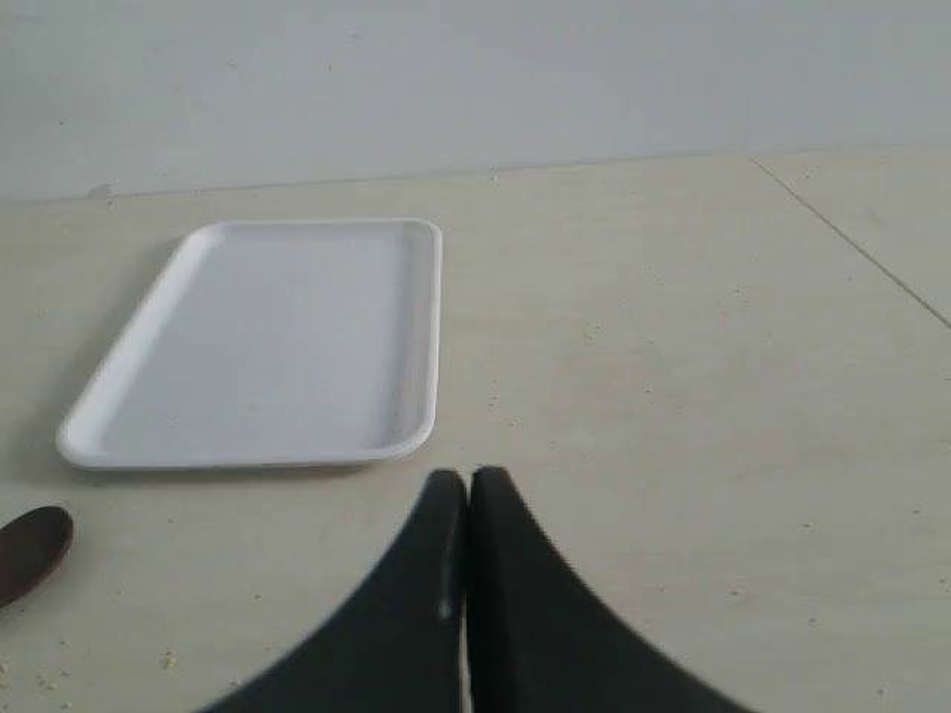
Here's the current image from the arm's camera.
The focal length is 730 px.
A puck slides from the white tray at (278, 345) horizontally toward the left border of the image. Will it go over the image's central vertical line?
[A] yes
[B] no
B
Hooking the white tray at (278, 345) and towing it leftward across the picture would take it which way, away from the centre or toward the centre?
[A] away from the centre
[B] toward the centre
A
